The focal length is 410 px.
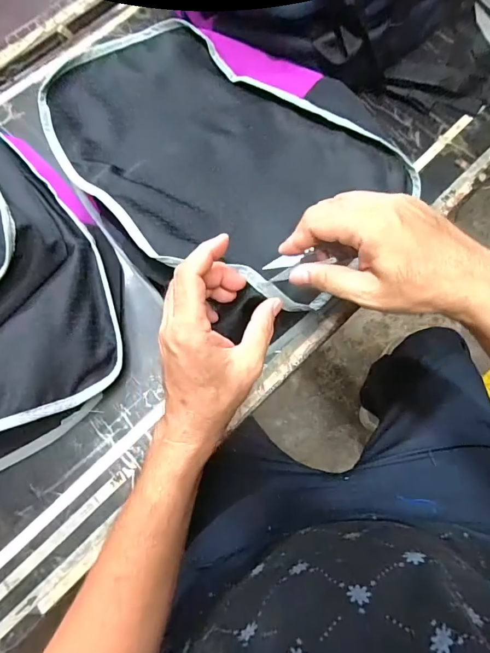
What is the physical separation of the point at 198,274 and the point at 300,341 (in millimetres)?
205

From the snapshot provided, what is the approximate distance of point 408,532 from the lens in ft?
1.24

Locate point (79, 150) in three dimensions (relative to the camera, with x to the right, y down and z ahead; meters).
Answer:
(-0.186, -0.198, 0.461)

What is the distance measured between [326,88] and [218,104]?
134mm

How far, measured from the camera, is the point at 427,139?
56.1 centimetres

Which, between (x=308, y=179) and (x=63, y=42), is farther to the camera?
(x=63, y=42)

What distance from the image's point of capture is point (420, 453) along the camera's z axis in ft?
1.75

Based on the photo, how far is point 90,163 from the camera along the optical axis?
45.7 cm

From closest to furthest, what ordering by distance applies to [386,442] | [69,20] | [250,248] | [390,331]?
1. [250,248]
2. [386,442]
3. [69,20]
4. [390,331]

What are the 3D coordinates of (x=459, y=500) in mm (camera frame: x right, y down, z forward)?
(258, 209, 493)

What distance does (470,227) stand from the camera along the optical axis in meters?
1.37

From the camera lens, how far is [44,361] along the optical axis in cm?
42.2

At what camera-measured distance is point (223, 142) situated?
500mm

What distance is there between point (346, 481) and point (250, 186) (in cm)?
37.8

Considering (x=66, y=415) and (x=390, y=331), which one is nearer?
(x=66, y=415)

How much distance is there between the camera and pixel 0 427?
0.40m

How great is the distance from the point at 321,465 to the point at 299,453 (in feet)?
0.23

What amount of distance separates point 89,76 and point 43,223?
19.6 cm

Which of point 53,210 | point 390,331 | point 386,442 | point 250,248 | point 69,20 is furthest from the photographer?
point 390,331

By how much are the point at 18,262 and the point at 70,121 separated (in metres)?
0.18

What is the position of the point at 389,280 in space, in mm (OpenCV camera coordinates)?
(102, -33, 291)

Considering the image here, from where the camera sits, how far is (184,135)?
50.1cm

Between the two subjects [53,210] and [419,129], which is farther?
[419,129]
